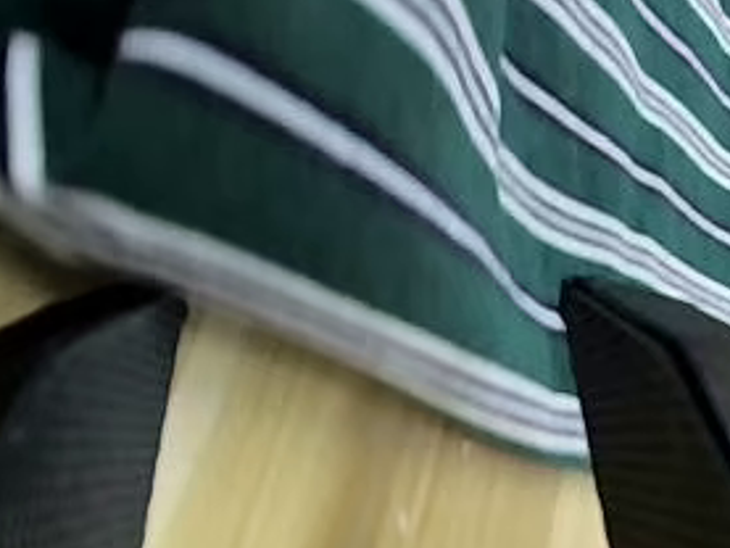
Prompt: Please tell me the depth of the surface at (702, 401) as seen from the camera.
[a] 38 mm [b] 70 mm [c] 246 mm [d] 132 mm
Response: b

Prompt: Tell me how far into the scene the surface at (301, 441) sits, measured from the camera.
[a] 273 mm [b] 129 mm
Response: b

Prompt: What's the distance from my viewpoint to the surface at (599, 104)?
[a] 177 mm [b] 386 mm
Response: a

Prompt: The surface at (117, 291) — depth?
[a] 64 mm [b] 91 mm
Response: b

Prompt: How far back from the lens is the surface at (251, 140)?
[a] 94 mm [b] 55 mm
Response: a

